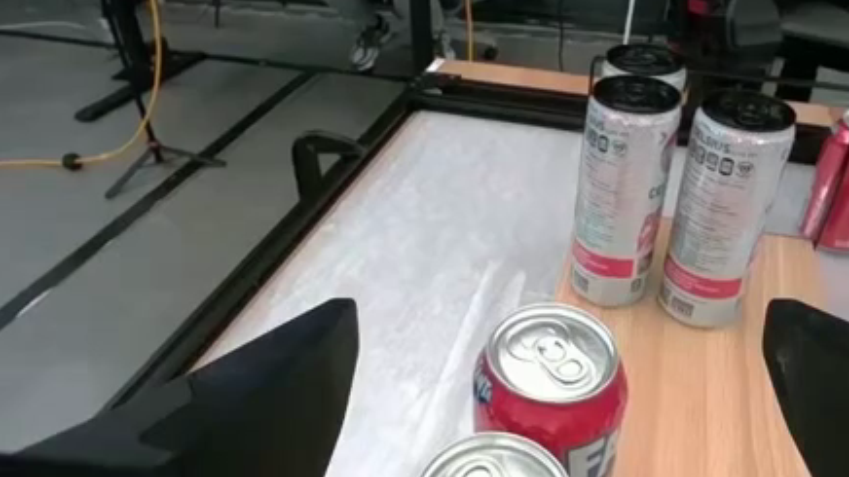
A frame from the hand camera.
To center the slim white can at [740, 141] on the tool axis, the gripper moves 12.4 cm to the right and 2.5 cm down.
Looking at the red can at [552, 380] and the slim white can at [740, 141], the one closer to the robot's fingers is the red can.
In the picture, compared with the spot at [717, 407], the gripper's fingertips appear higher.
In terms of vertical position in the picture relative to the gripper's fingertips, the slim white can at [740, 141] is further up.
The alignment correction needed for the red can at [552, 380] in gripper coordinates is 1.0 cm to the right and 9.0 cm down.
